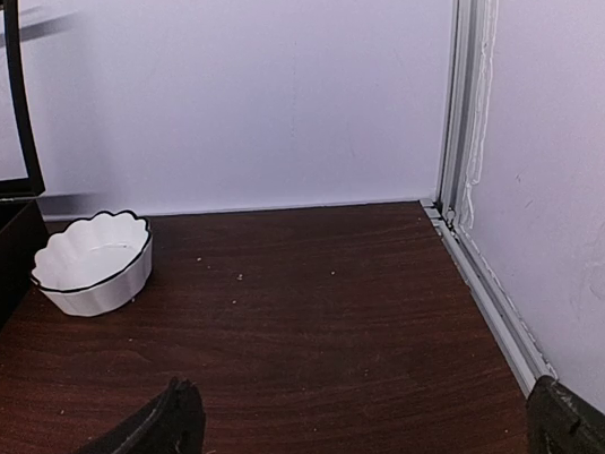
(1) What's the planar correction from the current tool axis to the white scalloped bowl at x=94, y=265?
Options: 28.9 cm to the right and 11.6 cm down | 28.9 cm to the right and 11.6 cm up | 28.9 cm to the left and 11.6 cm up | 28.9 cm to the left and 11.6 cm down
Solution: 28.9 cm to the left and 11.6 cm down
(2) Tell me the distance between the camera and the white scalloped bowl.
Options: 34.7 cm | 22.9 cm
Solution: 34.7 cm
